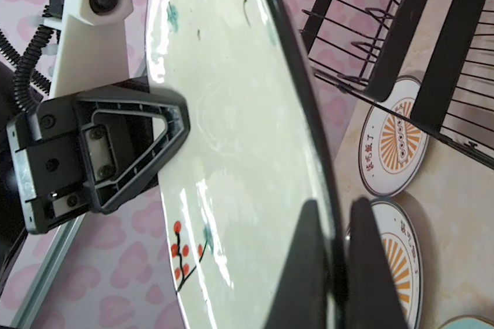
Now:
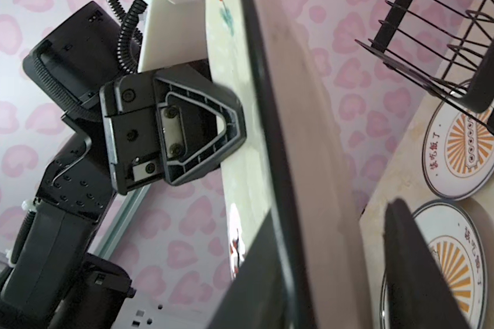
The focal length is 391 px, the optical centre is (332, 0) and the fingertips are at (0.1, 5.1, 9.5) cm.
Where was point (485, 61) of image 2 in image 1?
[383, 52]
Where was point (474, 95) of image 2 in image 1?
[375, 85]
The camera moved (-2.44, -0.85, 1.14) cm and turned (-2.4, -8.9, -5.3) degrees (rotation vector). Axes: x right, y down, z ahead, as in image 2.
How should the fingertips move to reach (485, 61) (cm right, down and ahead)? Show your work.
In image 1: (383, 52)
Lens distortion: small
Corrected for the turn = (383, 52) rotated by (2.4, 8.9, 5.3) degrees = (442, 44)
Disparity in x = 442 - 485 = -43 px
Pixels from centre = 442 - 332 = 110 px
Depth = (focal length × move right - pixels from centre × move ahead) / disparity = (391 × (-2.44) - 110 × 1.14) / (-43) = (-954.04 - 125.4) / (-43) = -1079.44 / (-43) = 25.1 cm
Right of the camera ≈ 9.8 cm
Down from the camera ≈ 3.7 cm
From the fingertips = (right, down, depth) - fingertips = (9.8, 3.7, 25.1) - (0.1, 5.1, 9.5) = (9.7, -1.4, 15.6) cm
Is that point where the fingertips would close? no
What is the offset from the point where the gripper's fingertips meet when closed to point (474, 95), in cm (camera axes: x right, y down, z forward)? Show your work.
In image 1: (375, 85)
Lens distortion: small
Corrected for the turn = (375, 85) rotated by (2.4, 8.9, 5.3) degrees = (430, 77)
Disparity in x = 430 - 474 = -44 px
Pixels from centre = 430 - 332 = 98 px
Depth = (focal length × move right - pixels from centre × move ahead) / disparity = (391 × (-2.44) - 98 × 1.14) / (-44) = (-954.04 - 111.72) / (-44) = -1065.76 / (-44) = 24.2 cm
Right of the camera ≈ 8.8 cm
Down from the camera ≈ 5.5 cm
From the fingertips = (right, down, depth) - fingertips = (8.8, 5.5, 24.2) - (0.1, 5.1, 9.5) = (8.7, 0.4, 14.7) cm
Is that point where the fingertips would close? no
